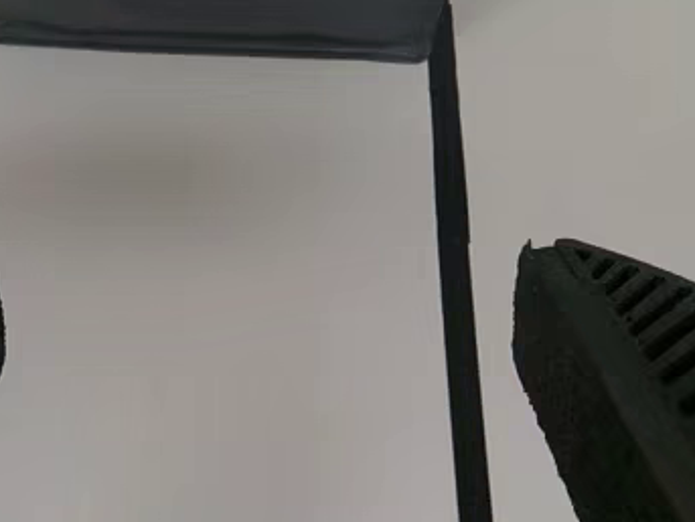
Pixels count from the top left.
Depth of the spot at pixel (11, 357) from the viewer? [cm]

about 42.5 centimetres

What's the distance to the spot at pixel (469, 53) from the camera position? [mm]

about 530 millimetres

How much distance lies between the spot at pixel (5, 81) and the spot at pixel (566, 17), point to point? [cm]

about 37.8 centimetres

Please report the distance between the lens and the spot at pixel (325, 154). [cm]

about 48.9 centimetres

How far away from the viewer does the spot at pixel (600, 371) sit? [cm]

about 12.5 centimetres

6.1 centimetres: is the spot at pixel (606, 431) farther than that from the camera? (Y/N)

Y

